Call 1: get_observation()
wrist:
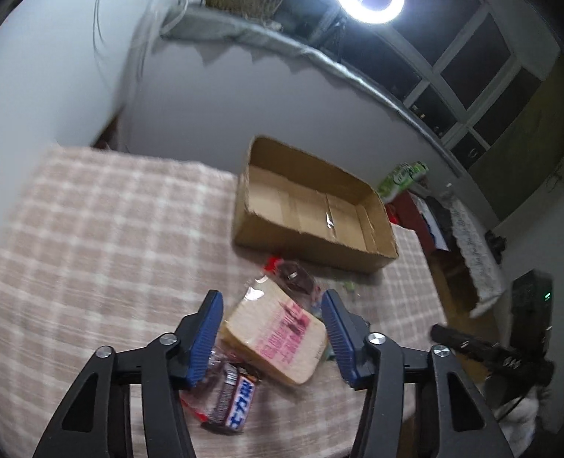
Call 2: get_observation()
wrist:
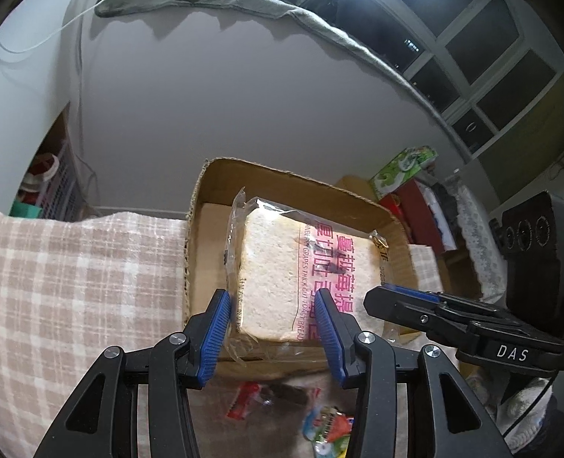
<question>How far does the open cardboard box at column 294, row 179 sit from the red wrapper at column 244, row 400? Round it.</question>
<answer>20 cm</answer>
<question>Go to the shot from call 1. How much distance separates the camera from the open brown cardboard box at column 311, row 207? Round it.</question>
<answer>38 cm</answer>
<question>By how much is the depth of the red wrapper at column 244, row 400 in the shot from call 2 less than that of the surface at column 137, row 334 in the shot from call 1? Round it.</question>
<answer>2 cm</answer>
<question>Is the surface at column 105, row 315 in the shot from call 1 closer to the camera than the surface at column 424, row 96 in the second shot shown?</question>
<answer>yes</answer>
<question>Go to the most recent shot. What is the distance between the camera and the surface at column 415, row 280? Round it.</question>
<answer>25 cm</answer>
